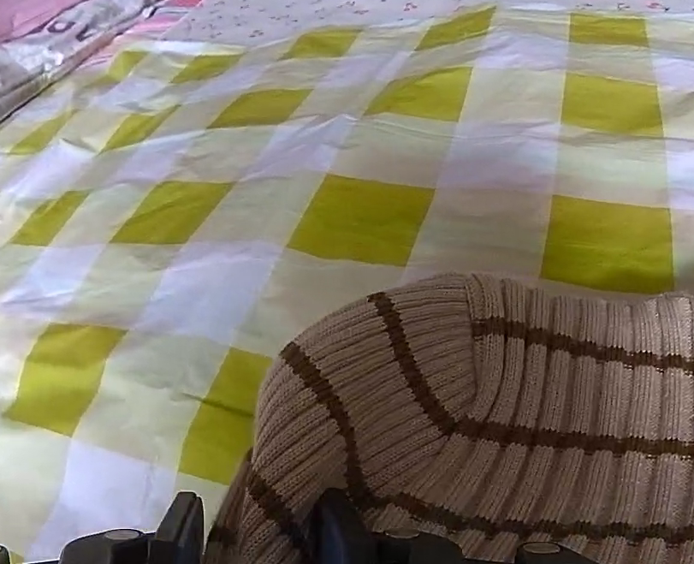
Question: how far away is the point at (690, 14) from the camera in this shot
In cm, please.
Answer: That's 40.0 cm.

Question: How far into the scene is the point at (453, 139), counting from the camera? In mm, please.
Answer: The depth is 328 mm.

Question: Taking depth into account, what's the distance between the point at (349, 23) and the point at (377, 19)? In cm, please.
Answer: Somewhere around 2.5 cm.

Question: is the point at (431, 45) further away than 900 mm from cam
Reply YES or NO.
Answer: NO.

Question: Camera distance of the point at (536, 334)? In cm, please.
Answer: Somewhere near 16.5 cm.

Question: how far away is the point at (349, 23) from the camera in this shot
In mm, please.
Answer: 523 mm from the camera.

